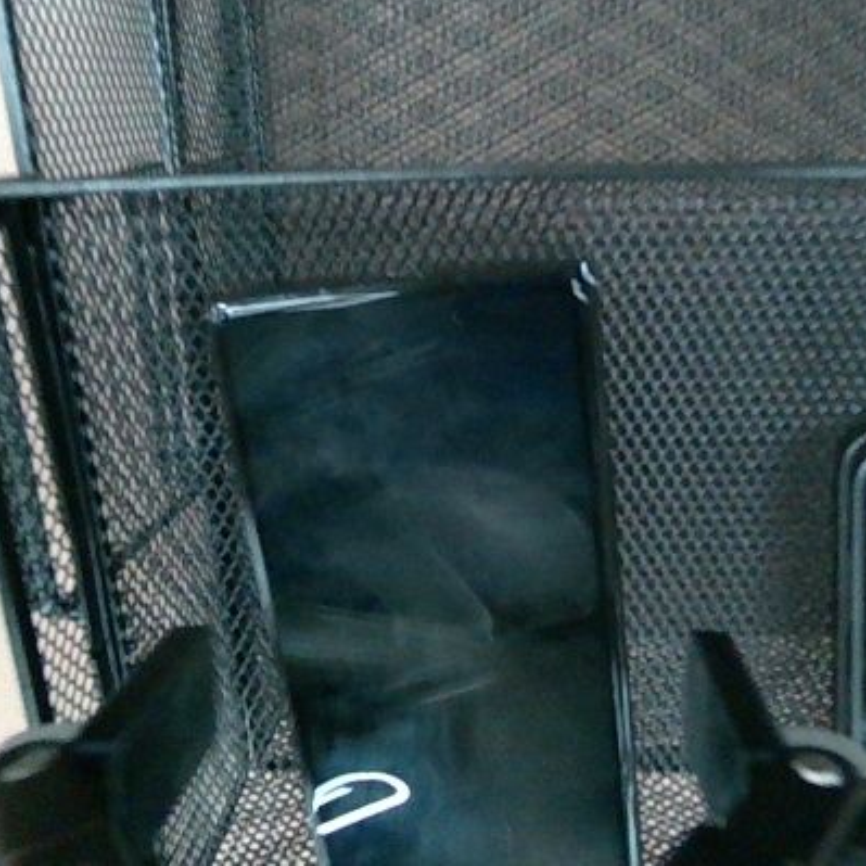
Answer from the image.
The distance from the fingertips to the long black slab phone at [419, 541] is two centimetres.
